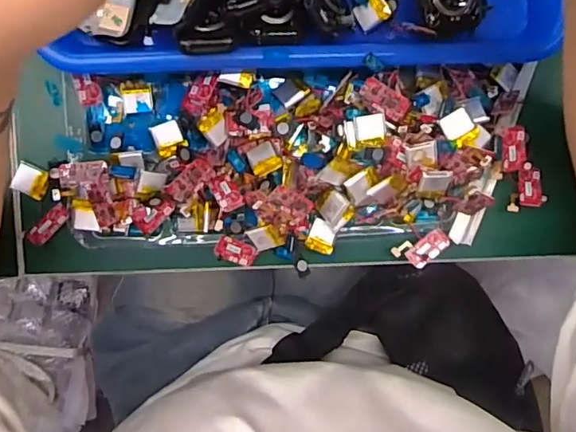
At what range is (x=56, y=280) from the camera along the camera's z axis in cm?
84.2

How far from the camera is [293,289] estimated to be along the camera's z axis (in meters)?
0.530

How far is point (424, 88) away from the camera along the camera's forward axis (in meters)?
0.326

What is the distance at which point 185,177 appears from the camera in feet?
1.022

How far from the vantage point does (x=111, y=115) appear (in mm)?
335

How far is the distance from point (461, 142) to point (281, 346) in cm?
24.9

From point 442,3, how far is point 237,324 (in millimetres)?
324

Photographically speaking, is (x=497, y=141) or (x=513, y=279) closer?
(x=497, y=141)

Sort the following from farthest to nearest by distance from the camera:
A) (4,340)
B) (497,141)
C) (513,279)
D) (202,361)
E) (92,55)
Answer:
(4,340) > (513,279) > (202,361) > (497,141) > (92,55)

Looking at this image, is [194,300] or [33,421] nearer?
[194,300]

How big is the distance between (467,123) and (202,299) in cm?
29.8

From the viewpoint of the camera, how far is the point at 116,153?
0.318m

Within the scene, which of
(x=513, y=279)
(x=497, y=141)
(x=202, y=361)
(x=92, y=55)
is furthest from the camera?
(x=513, y=279)

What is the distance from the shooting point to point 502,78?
0.347 metres

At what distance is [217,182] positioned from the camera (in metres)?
0.316

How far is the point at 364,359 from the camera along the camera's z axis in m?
0.483

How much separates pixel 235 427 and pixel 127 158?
0.175m

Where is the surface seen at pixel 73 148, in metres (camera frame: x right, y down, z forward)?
(-0.135, -0.043, 0.325)

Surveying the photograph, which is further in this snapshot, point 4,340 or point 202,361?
point 4,340

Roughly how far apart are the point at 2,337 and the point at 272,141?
29.07 inches

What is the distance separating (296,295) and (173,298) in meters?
0.123

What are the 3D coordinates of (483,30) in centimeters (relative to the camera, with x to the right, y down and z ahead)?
(12.4, -11.8, 32.8)

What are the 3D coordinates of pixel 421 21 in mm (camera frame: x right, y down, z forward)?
(83, -121, 321)
